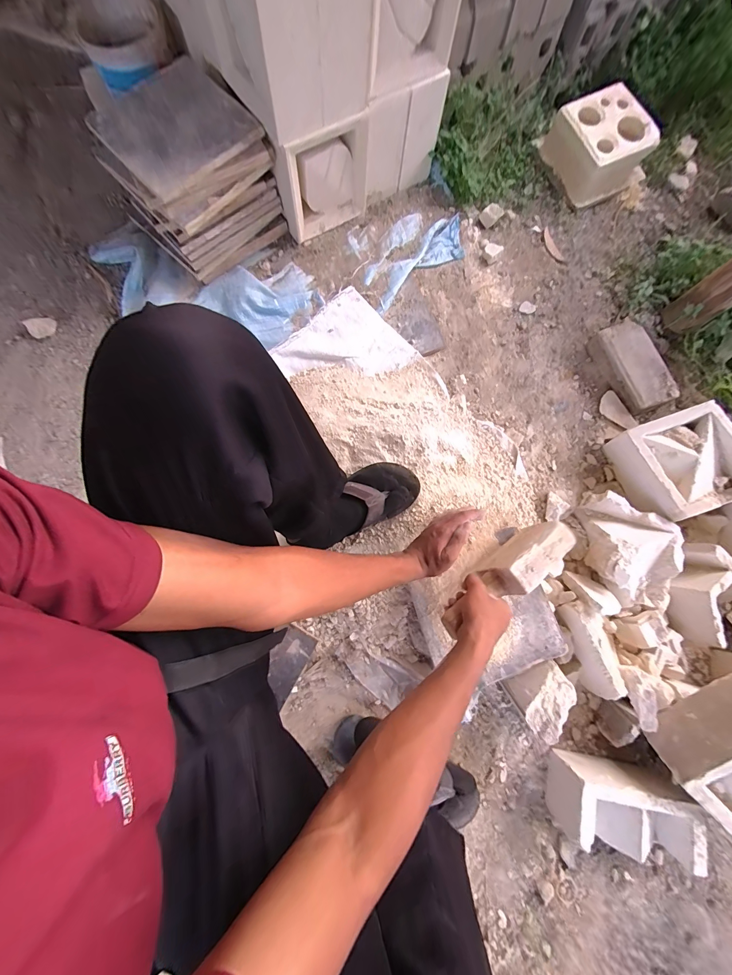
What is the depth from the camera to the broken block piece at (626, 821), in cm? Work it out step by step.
Opposite edges: (544, 793), (706, 830)
Actual size across the view ≈ 28.2 cm
Size in the image = sqrt((706 - 544)^2 + (830 - 793)^2) = 166 px
Focal length ≈ 330 px
Depth = focal length * actual size / size in the image = 330 * 28.2 / 166 = 56.1 cm
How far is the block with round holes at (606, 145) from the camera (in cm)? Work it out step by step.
Opposite edges: (550, 174), (647, 112)
Actual size across the view ≈ 32.5 cm
Size in the image = sqrt((647 - 550)^2 + (174 - 112)^2) = 115 px
Depth = focal length * actual size / size in the image = 330 * 32.5 / 115 = 93.3 cm
